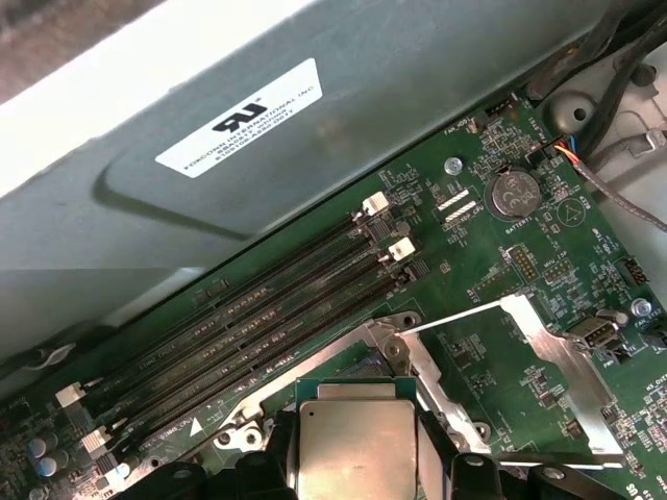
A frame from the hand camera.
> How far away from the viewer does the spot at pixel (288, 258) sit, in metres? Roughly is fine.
The depth is 0.18 metres.
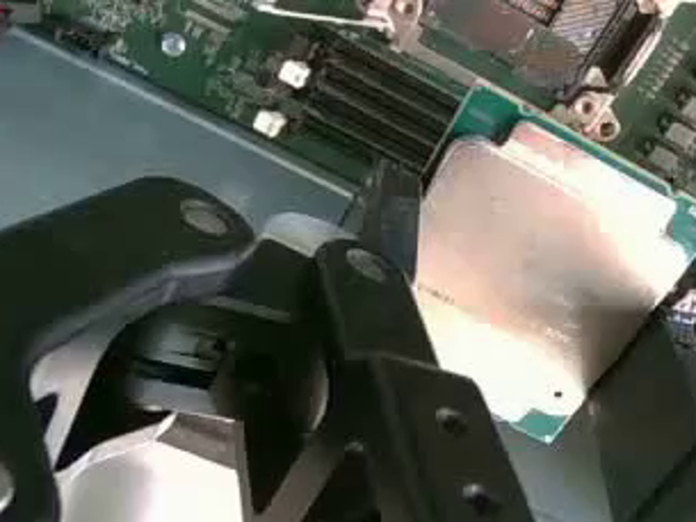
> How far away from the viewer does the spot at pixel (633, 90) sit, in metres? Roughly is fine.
The depth is 0.31 metres.
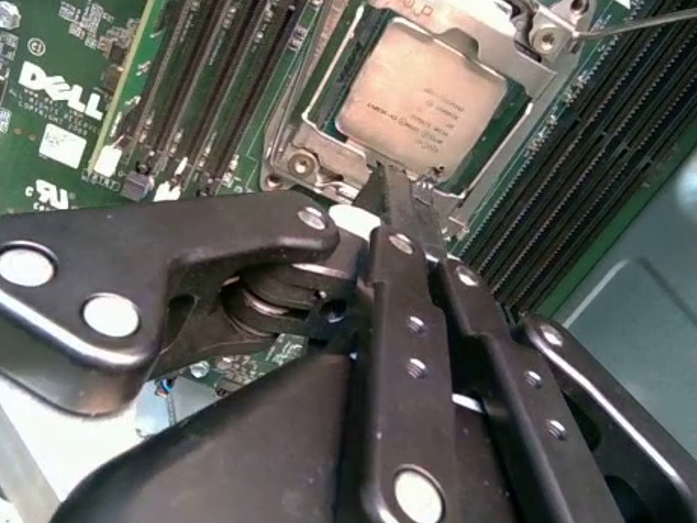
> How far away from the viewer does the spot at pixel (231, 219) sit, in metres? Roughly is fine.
The depth is 0.10 metres.
